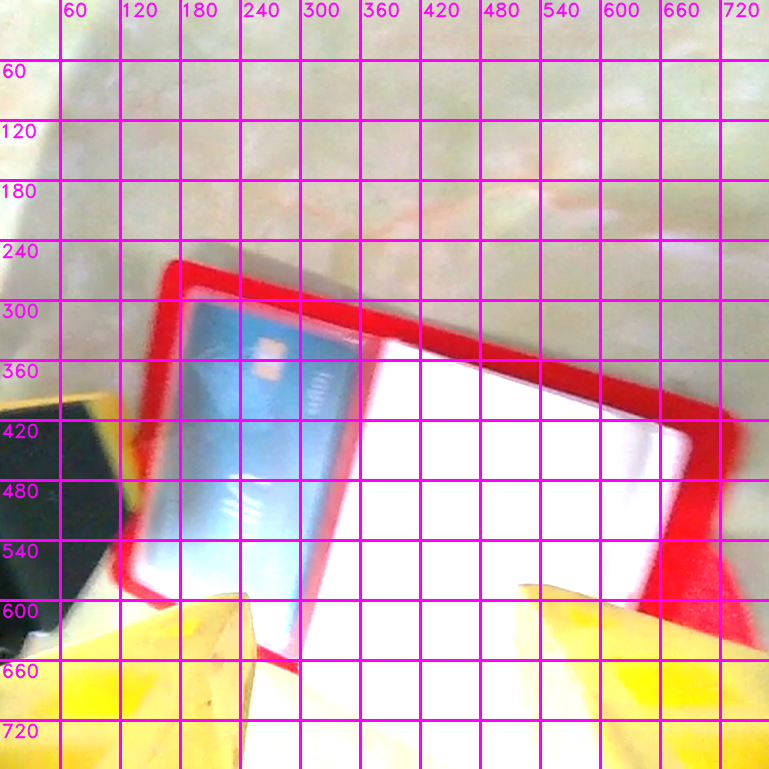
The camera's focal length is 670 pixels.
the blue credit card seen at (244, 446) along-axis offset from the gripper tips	4.0 inches.
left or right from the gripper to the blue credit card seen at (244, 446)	Left.
